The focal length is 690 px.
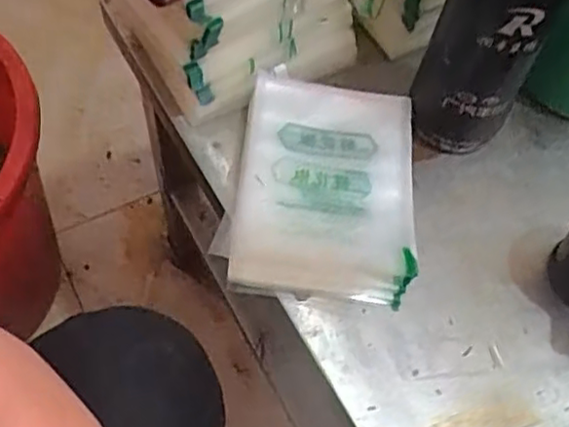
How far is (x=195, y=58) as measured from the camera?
454 millimetres

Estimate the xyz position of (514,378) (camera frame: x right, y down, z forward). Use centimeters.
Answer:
(13.7, 9.8, 41.4)

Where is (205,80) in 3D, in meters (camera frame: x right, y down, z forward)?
(-0.055, -0.092, 0.471)

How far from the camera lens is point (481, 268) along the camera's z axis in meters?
0.450

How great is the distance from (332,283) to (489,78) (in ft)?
0.522

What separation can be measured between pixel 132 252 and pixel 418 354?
1.975 ft

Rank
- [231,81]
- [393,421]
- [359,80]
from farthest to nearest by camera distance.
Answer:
[359,80] > [231,81] > [393,421]

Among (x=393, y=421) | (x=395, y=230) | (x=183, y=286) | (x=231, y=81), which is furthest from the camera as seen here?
(x=183, y=286)

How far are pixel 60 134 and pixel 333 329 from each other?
0.742 metres

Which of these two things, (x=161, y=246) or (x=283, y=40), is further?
(x=161, y=246)

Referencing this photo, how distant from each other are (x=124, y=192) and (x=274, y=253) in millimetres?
634

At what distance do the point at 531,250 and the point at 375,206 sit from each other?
0.110 metres

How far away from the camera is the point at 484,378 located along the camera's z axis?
0.414 meters

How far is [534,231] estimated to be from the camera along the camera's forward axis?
0.472 m

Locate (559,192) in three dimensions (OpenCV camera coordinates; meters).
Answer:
(0.193, -0.015, 0.490)

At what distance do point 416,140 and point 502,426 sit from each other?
0.670ft

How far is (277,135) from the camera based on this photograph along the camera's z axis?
475 millimetres

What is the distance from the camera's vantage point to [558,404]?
0.407 m

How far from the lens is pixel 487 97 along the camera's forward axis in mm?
441

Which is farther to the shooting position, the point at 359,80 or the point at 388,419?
the point at 359,80

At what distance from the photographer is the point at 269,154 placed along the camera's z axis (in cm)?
46.0

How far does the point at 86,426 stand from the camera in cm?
30.0

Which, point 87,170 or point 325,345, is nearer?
point 325,345
